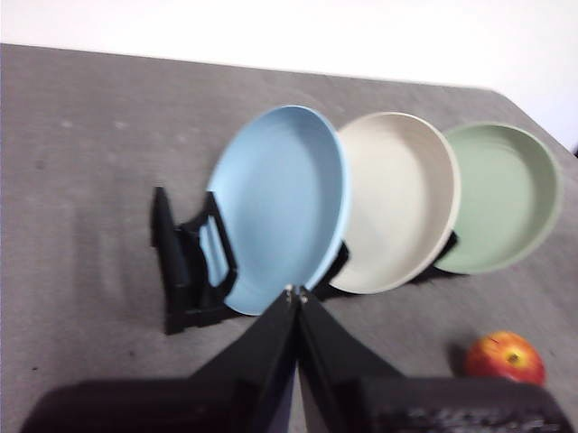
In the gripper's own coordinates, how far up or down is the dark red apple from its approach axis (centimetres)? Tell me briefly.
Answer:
Estimate: 19.8 cm down.
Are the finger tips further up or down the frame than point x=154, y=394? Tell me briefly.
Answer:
The finger tips are further up in the frame.
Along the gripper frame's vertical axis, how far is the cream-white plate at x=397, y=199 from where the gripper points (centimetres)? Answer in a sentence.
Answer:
Go 6.7 cm down.
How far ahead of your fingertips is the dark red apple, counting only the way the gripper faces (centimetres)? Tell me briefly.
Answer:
About 21.3 cm, forward only.
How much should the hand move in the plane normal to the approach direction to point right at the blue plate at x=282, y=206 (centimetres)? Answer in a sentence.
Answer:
Shift 1.3 cm to the left and 6.0 cm down.
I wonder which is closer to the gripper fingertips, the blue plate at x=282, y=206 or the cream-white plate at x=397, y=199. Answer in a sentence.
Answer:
The blue plate sits closer.
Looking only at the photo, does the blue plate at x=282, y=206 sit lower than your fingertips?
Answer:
No.
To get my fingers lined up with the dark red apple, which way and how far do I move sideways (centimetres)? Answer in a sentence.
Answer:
My estimate is 20.5 cm to the right.
